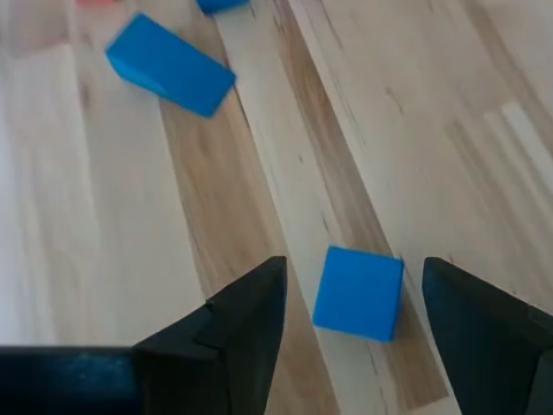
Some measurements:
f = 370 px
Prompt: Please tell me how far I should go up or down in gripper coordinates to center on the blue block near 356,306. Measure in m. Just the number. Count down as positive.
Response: 0.032

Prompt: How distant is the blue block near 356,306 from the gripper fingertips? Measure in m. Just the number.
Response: 0.045

